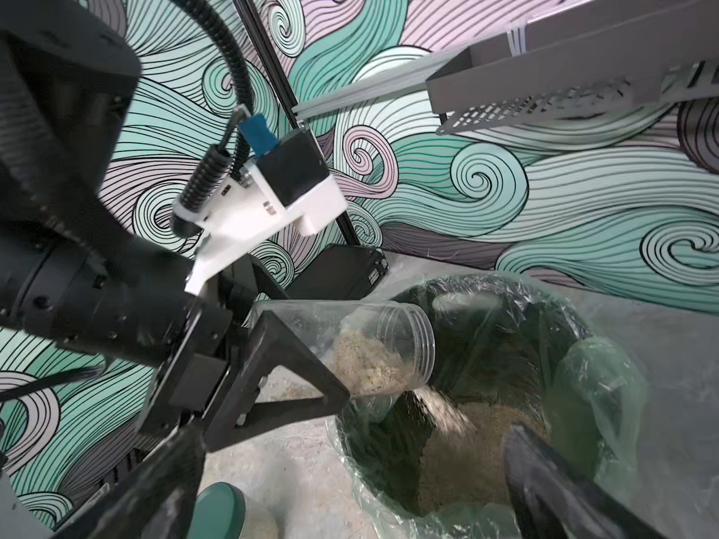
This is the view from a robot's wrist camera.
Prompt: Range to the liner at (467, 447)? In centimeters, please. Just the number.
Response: 39.0

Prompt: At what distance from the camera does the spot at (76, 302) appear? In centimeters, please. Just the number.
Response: 12.3

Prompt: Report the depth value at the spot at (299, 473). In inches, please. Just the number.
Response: 18.8

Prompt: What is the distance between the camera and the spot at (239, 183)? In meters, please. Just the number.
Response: 0.154

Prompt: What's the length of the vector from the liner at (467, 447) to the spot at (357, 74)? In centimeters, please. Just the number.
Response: 61.4

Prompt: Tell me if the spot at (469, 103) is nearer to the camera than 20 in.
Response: Yes.

